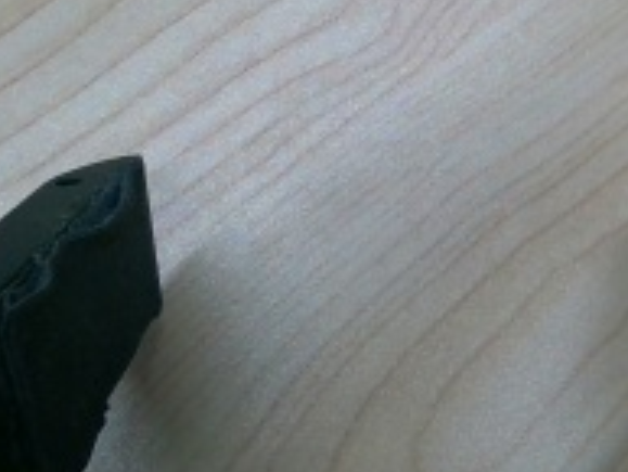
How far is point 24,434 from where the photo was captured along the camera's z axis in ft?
0.22

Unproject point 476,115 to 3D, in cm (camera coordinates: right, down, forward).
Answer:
(2.7, -2.0, 11.3)

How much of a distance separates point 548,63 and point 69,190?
78mm

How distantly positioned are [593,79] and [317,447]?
74 mm

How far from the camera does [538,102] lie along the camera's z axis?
113 millimetres

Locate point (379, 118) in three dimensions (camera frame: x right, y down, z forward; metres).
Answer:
(0.011, -0.019, 0.114)

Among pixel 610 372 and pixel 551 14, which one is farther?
pixel 551 14

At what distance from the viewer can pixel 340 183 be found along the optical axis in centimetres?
11.0

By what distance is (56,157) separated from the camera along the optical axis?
0.378 feet

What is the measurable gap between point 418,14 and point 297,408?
0.07 metres

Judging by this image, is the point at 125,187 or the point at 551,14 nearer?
the point at 125,187

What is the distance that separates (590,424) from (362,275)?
0.124ft

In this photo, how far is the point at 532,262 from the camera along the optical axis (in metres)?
0.10

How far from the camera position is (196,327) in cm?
10.3

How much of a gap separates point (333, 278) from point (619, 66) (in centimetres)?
6.1

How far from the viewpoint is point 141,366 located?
0.10m

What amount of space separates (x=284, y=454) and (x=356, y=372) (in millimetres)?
14

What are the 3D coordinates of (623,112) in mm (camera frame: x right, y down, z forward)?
(51, -20, 111)

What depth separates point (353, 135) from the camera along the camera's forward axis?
0.371ft

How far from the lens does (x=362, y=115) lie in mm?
114

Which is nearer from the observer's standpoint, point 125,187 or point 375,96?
point 125,187
